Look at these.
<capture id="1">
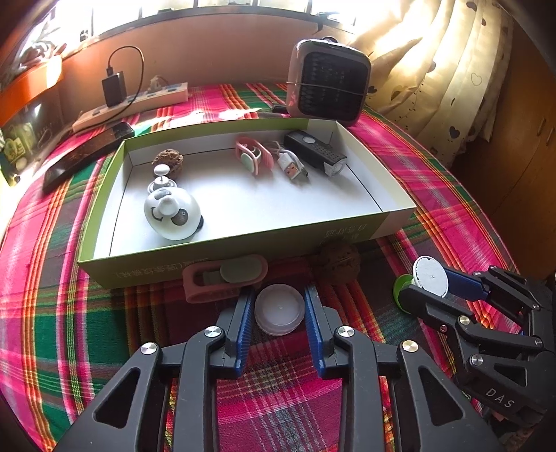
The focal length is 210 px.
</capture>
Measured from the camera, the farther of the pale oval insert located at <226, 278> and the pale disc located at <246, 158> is the pale disc.
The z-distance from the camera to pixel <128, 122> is 26 cm.
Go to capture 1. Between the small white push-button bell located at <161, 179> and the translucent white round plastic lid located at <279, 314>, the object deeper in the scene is the small white push-button bell.
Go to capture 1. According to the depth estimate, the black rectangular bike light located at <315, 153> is 19 cm from the camera.
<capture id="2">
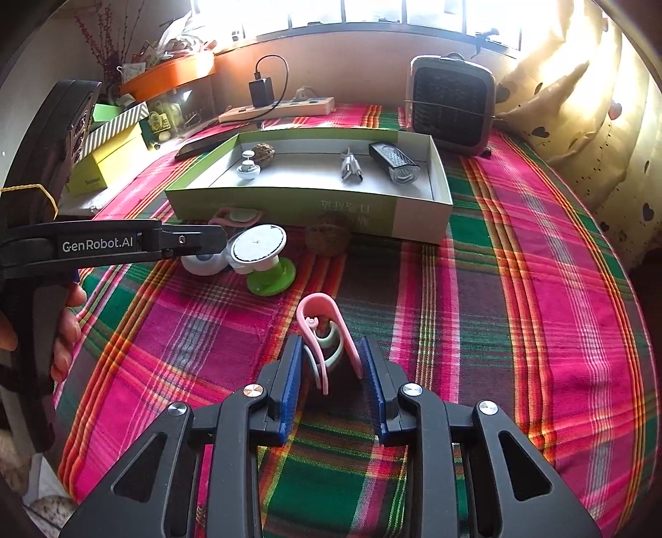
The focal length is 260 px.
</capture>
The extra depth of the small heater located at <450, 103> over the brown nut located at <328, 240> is 7 cm.
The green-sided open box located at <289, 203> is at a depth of 17 cm.
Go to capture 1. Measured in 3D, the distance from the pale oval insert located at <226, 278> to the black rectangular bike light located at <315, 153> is 15 cm.
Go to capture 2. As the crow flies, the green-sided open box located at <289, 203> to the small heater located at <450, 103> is 24 cm.
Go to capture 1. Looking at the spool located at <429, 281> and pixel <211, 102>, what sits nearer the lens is the spool located at <429, 281>.
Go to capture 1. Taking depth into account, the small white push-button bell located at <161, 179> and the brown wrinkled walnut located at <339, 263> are 14 cm apart.
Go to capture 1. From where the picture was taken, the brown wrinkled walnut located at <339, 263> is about 12 cm away.
